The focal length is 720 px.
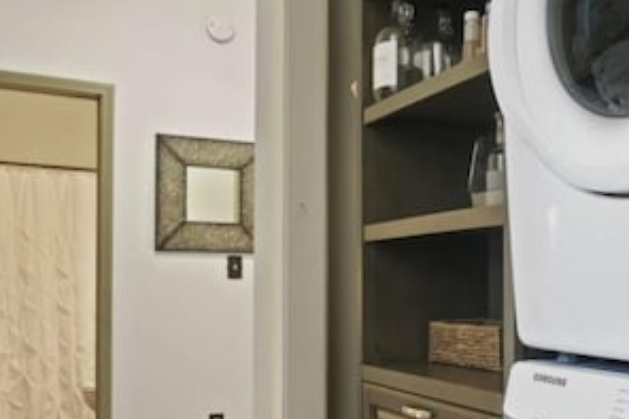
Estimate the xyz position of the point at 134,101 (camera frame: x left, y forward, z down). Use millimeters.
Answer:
(866, 3731, -515)

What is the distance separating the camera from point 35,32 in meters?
3.60

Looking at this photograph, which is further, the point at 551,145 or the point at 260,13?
the point at 260,13

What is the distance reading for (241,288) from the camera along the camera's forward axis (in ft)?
12.6

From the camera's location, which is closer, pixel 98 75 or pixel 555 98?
pixel 555 98

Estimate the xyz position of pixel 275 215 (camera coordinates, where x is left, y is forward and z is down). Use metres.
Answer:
(0.10, 2.00, 0.02)

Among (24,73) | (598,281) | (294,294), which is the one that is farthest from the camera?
(24,73)

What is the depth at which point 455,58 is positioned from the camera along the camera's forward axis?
174 cm

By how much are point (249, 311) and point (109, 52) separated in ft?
4.73

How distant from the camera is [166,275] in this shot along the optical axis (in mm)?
3706

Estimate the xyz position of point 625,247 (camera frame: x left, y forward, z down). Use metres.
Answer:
(-0.35, 0.77, 0.04)

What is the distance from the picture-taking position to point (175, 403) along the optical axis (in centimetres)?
364

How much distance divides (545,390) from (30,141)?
4.69m

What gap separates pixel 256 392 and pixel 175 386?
166 centimetres

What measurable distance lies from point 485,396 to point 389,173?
0.68 m

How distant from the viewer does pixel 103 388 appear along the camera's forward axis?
3.51 meters

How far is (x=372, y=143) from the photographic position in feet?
5.72

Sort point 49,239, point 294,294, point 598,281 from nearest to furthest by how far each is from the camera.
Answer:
1. point 598,281
2. point 294,294
3. point 49,239

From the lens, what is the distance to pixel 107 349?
139 inches

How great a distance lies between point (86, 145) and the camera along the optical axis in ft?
16.8

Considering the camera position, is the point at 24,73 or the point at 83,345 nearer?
the point at 24,73

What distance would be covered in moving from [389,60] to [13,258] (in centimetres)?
390

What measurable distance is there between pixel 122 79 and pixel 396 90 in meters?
2.36
